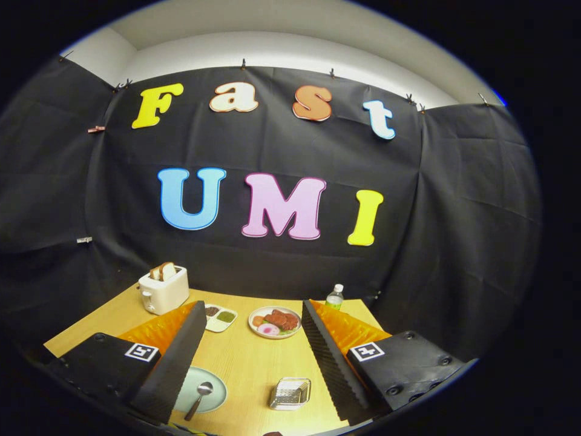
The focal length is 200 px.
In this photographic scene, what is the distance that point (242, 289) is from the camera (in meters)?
0.903

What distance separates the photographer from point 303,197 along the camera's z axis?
34.19 inches

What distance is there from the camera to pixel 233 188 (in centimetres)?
82.3

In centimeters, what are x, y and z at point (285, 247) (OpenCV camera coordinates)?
(-2.1, 15.6, 89.4)

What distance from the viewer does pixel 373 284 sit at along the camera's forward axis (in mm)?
997

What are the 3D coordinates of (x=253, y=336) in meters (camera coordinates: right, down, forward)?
(-0.111, 0.468, 0.562)

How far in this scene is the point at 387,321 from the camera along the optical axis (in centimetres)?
92.6

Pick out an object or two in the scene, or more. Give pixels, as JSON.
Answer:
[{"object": "spoon", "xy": [203, 391]}, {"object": "wire cutlery holder", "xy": [290, 393]}]

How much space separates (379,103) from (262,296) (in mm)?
1365

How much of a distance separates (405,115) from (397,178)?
49.6 cm

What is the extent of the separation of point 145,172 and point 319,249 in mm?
949

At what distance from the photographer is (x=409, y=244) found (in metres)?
0.938

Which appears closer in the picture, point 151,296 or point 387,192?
point 151,296

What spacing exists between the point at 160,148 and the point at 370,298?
1.452m

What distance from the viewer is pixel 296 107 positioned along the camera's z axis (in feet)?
2.660

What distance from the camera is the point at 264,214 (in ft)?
2.816

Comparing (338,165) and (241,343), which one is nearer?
(241,343)

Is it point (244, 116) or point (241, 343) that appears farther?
point (244, 116)
